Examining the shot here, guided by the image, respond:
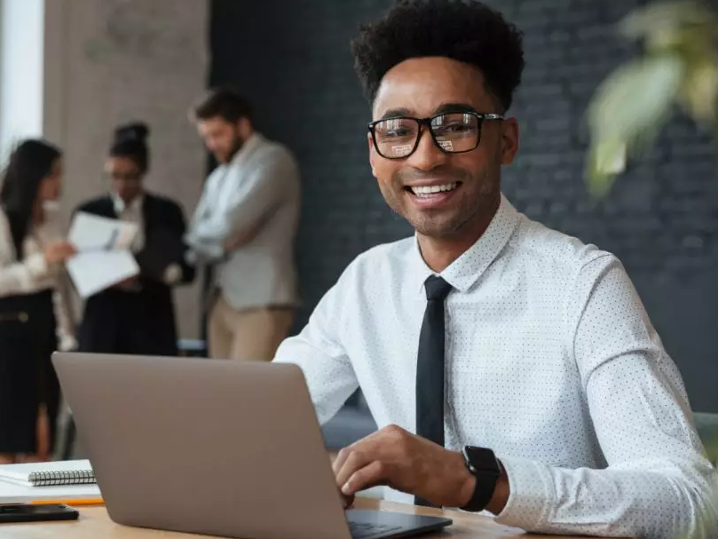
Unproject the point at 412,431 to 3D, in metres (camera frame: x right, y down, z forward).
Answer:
(0.08, 0.23, 1.67)

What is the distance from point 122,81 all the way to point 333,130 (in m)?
1.19

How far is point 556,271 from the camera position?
1577 millimetres

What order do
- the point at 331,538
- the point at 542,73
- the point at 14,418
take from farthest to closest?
the point at 542,73, the point at 14,418, the point at 331,538

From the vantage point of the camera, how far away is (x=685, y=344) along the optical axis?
5.06 m

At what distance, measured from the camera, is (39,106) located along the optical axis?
19.8ft

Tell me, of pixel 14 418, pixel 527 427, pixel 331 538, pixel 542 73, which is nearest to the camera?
pixel 331 538

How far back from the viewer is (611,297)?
149cm

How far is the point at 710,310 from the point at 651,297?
0.91ft

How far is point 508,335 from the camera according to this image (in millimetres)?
1580

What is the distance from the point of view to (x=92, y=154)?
20.4ft

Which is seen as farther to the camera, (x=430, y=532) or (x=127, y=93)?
(x=127, y=93)

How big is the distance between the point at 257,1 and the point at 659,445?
5815mm

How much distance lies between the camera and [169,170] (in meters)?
6.57

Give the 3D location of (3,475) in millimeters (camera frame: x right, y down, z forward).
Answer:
(-472, 274, 1532)

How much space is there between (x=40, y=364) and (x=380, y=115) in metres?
3.05

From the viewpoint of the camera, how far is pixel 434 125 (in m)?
1.62

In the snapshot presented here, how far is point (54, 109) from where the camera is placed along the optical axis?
6082 mm

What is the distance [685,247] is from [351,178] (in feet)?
6.54

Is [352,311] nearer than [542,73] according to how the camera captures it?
Yes

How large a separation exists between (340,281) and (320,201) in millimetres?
4698

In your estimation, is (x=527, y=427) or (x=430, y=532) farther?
(x=527, y=427)

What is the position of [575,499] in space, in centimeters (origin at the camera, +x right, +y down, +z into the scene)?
(23, 25, 124)
